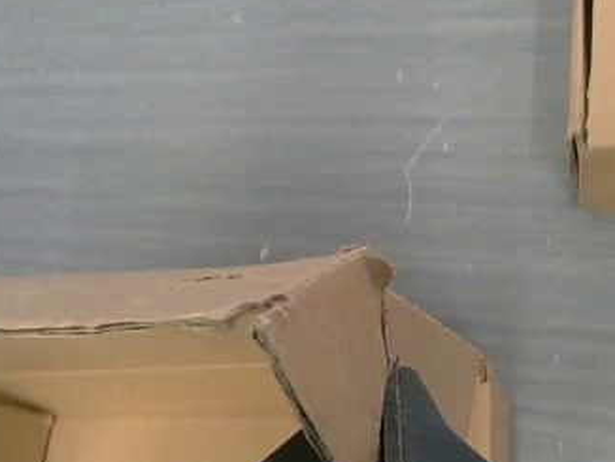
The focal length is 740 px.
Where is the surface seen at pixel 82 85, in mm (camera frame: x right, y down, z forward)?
(-136, -88, 477)

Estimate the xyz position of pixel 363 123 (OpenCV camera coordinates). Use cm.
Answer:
(3.1, -5.8, 40.4)

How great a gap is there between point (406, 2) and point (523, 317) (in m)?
0.19

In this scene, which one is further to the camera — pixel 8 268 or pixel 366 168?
pixel 8 268

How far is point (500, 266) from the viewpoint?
35.8 cm

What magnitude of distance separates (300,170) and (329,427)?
12.55 inches

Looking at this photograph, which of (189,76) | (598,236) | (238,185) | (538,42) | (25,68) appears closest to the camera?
(598,236)

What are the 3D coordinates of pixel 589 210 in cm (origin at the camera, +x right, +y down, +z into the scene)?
(13.6, -1.0, 34.7)

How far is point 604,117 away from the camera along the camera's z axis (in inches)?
11.71

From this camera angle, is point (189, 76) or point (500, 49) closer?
point (500, 49)

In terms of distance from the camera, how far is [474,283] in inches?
14.17

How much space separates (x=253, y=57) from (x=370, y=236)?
132mm

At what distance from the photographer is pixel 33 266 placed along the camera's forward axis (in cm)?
45.4

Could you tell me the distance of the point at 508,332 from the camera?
34.8 cm

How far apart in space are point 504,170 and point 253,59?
0.16 m

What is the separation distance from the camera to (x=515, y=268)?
0.35 meters

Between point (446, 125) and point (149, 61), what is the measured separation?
189 millimetres

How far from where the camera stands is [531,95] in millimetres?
376

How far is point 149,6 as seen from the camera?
0.47 m

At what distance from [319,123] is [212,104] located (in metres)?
0.07

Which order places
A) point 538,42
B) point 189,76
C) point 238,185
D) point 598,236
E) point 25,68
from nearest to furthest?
point 598,236 < point 538,42 < point 238,185 < point 189,76 < point 25,68

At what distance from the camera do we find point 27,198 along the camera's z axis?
1.537ft

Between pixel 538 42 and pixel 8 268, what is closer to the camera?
pixel 538 42
